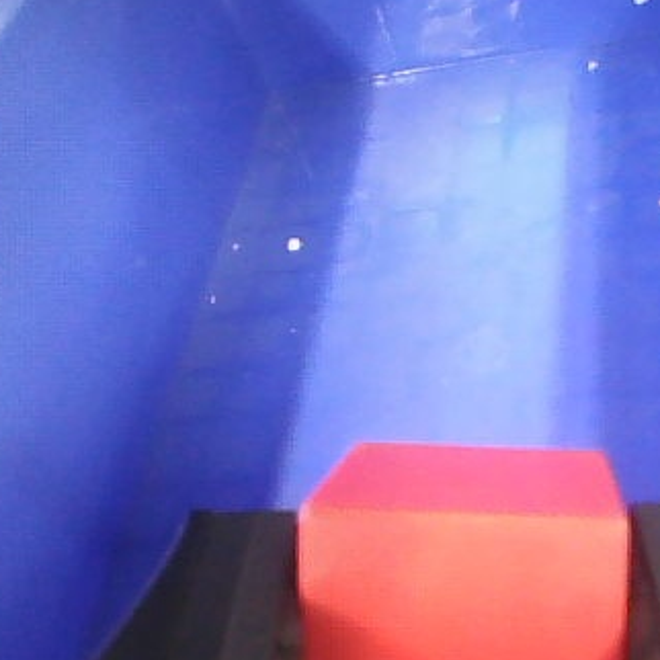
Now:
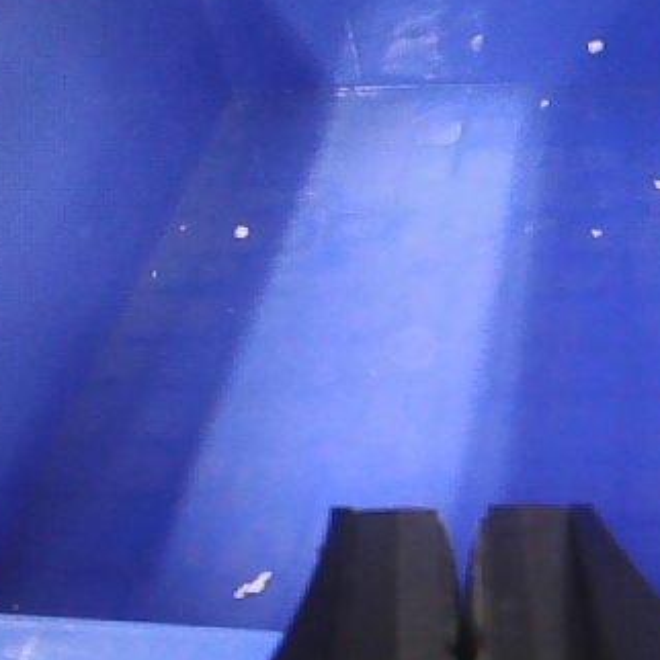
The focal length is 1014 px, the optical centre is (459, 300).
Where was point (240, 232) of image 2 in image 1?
[293, 245]
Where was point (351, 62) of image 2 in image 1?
[386, 48]
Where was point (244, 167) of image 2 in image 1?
[290, 174]
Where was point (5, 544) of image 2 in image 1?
[96, 602]
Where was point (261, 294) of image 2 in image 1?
[321, 309]
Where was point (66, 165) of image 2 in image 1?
[107, 204]
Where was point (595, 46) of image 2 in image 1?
out of view
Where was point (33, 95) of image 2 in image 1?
[64, 139]
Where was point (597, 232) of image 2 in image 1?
out of view
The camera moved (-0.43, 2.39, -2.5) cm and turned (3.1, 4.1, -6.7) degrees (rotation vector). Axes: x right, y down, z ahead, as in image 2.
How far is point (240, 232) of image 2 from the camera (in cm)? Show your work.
In image 1: (293, 245)
Lens distortion: small
Without the rotation = (293, 245) rotated by (-3.1, -4.1, 6.7) degrees = (223, 276)
Parallax in y = 276 - 232 = 44 px
Pixels from centre = 276 - 300 = -24 px
Depth = (focal length * move down - pixels from centre * move ahead) / parallax = (1014 * 2.39 - (-24) * (-2.5)) / 44 = (2423.46 - 60) / 44 = 2363.46 / 44 = 53.7 cm
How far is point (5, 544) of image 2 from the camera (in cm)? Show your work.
In image 1: (96, 602)
Lens distortion: small
Without the rotation = (96, 602) rotated by (-3.1, -4.1, 6.7) degrees = (-33, 622)
Parallax in y = 622 - 544 = 78 px
Pixels from centre = 622 - 300 = 322 px
Depth = (focal length * move down - pixels from centre * move ahead) / parallax = (1014 * 2.39 - 322 * (-2.5)) / 78 = (2423.46 - (-805)) / 78 = 3228.46 / 78 = 41.4 cm
